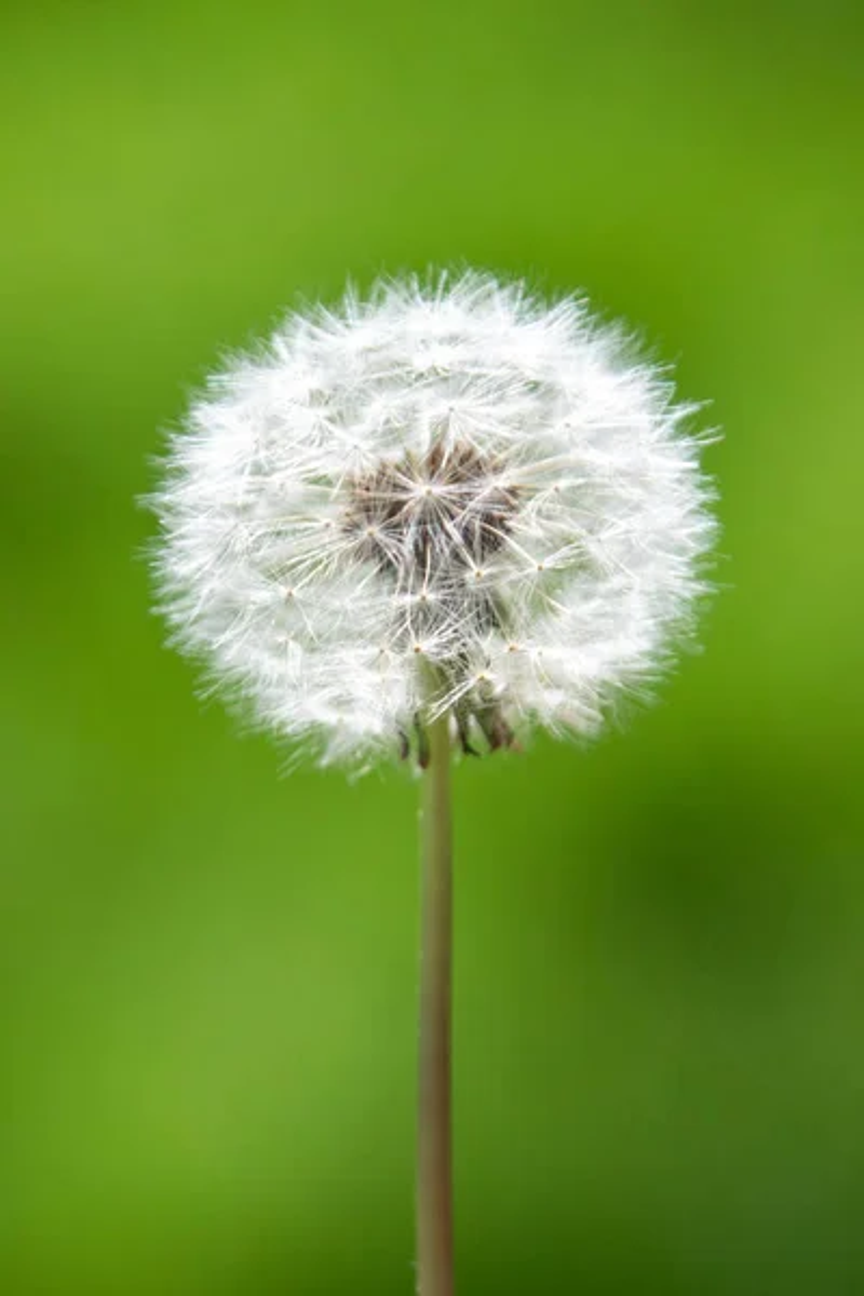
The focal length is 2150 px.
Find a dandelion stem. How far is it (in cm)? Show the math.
Position in the image: (435, 1031)
Endpoints: (435, 1294), (443, 716)
Size in the image = √((443 − 435)² + (1294 − 716)²) = 578 px
Real size ≈ 4.6 cm
Depth = focal length × real size ÷ size in the image = 2150 × 4.6 ÷ 578 = 17.1 cm
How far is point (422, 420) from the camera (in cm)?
18.7
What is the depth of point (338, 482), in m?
0.188
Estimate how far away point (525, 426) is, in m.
0.192
